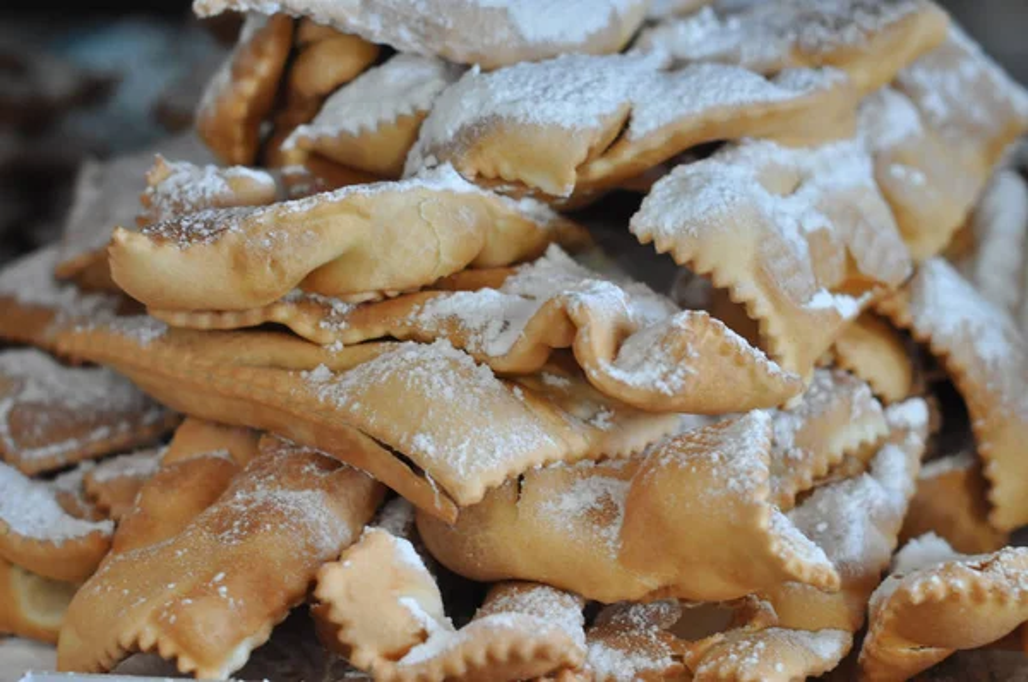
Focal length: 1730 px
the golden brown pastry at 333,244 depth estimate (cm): 35
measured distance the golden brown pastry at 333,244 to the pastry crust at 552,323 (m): 0.05
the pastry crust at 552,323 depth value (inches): 13
